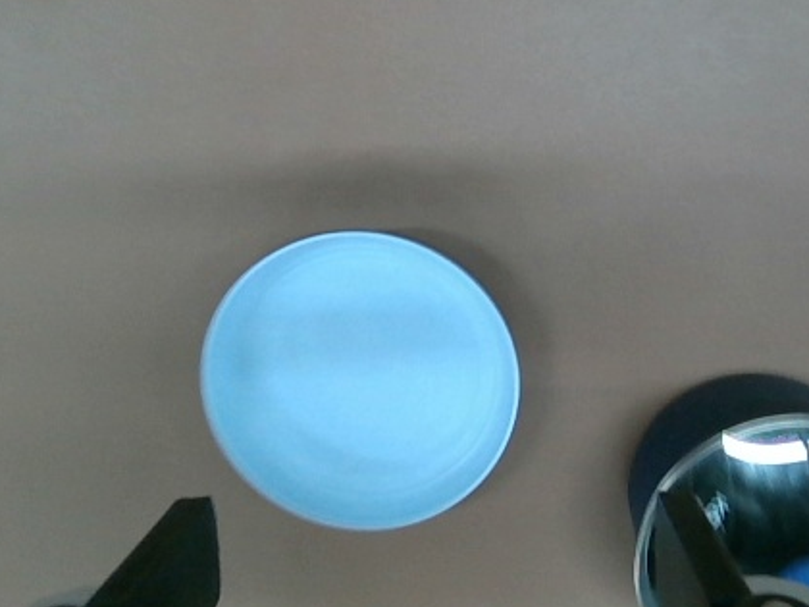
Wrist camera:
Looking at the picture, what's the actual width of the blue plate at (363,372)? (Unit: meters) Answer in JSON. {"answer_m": 0.199}
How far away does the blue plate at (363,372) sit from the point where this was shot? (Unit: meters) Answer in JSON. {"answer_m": 0.485}
